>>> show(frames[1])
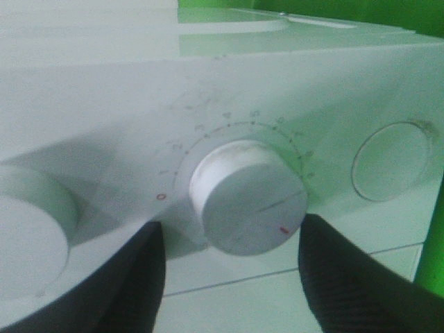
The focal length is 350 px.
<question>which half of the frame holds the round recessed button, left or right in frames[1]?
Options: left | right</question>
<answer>right</answer>
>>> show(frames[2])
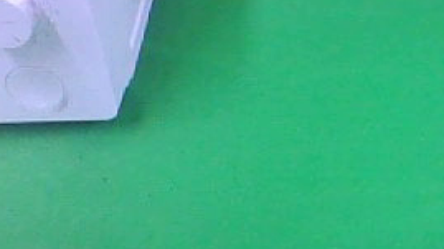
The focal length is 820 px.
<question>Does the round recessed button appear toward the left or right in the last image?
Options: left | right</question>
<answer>left</answer>
